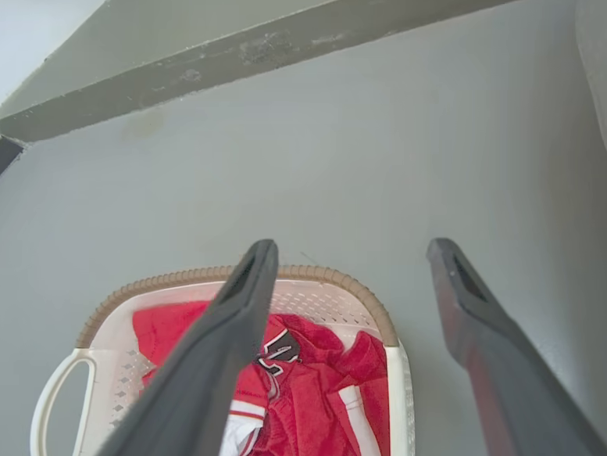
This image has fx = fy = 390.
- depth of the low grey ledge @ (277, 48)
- 539 millimeters
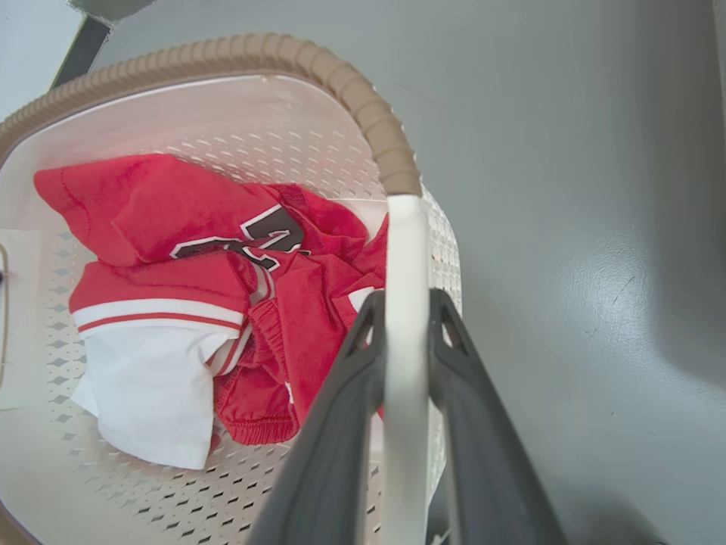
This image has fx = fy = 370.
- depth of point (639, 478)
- 318 millimeters
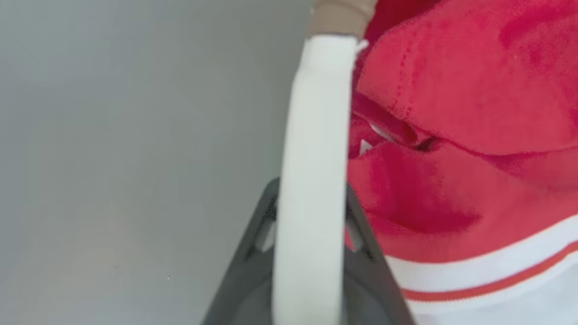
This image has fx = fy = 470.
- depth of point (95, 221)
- 218 millimeters
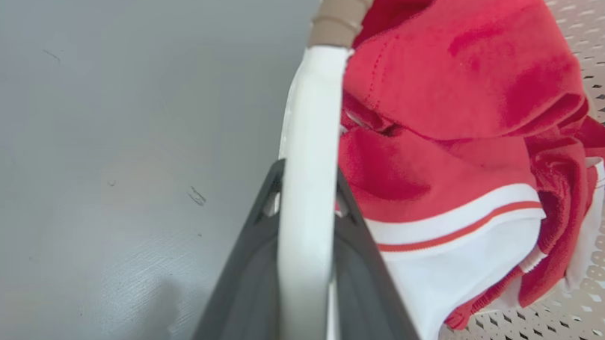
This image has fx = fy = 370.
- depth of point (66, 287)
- 374 millimeters
